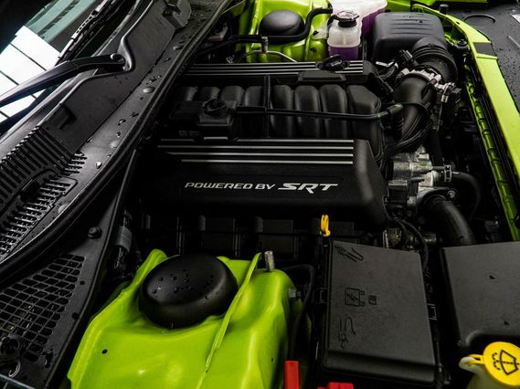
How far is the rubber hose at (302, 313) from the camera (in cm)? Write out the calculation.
Endpoints: (290, 266), (294, 358)
Actual size ≈ 15.8 cm
Apparent size = √((294 − 290)² + (358 − 266)²) = 92 px
Focal length ≈ 440 px
Distance from the camera = focal length × actual size ÷ apparent size = 440 × 15.8 ÷ 92 = 75.6 cm
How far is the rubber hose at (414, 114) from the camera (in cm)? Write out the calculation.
Endpoints: (427, 81), (398, 140)
Actual size ≈ 16.0 cm
Apparent size = √((427 − 398)² + (140 − 81)²) = 66 px
Distance from the camera = focal length × actual size ÷ apparent size = 440 × 16.0 ÷ 66 = 106.7 cm
